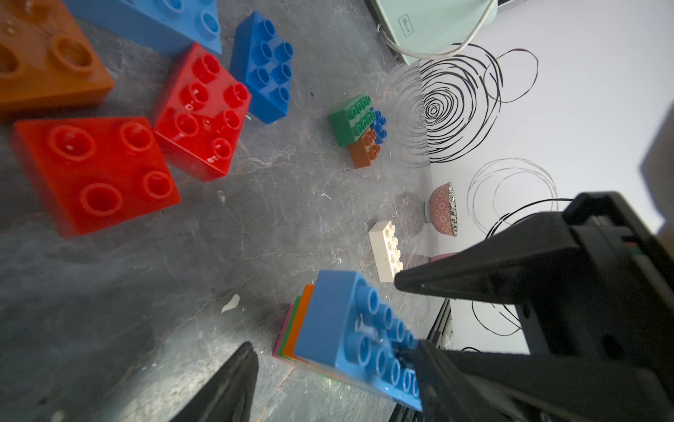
gripper advance to level with the small brown four-stud plastic brick located at (363,150) - 19.3 centimeters
the long blue brick located at (165,25) horizontal side vs hand - left
lateral correction for the orange brick located at (54,74) - left by 8.0 centimeters
vertical error from the tool axis to the small brown four-stud plastic brick located at (363,150), wrist view - up by 3.0 centimeters
